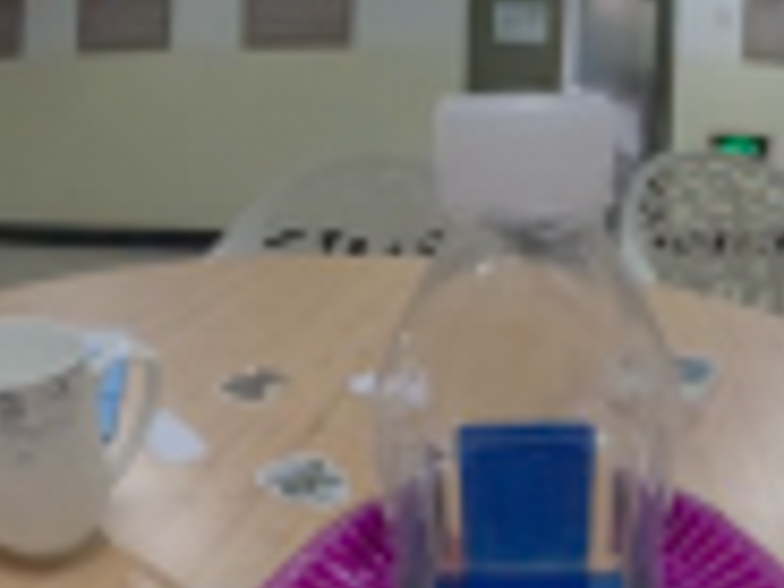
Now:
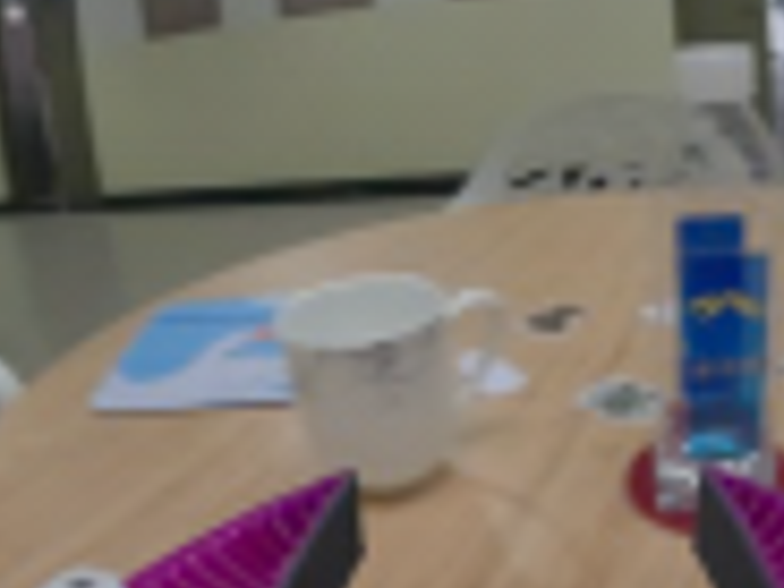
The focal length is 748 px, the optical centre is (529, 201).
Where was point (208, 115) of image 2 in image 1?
out of view
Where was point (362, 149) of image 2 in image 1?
[144, 197]
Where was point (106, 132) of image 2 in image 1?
out of view
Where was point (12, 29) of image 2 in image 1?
out of view
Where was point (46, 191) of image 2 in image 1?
out of view
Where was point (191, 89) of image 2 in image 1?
out of view
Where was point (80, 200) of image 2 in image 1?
out of view
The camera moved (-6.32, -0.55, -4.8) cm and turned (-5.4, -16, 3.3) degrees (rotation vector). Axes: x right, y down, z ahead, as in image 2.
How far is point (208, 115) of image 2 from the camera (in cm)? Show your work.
Match in image 1: out of view, so can't triangulate
Depth by eye ~ 417.6 cm
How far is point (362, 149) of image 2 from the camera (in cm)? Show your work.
Match in image 1: (144, 197)
Lens distortion: too large to triangulate
Depth by eye ~ 413.1 cm
